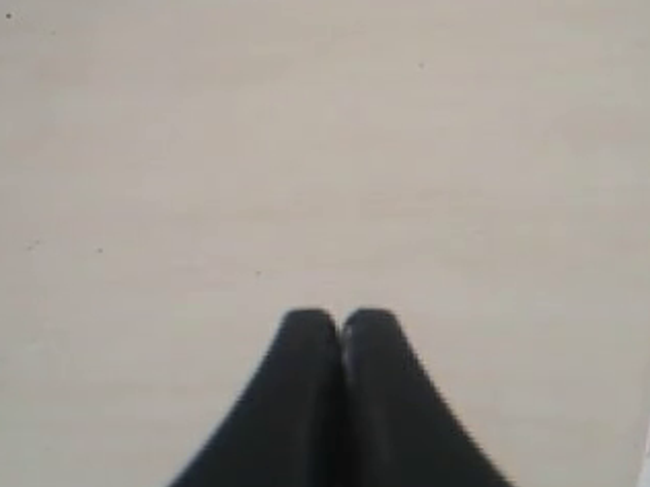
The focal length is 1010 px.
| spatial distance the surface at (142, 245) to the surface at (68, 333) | 4.9 centimetres. |
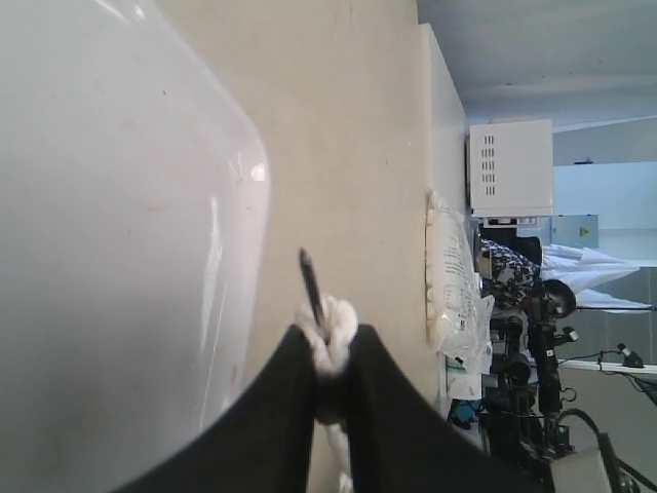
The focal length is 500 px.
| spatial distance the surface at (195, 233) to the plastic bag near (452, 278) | 65.7 centimetres. |
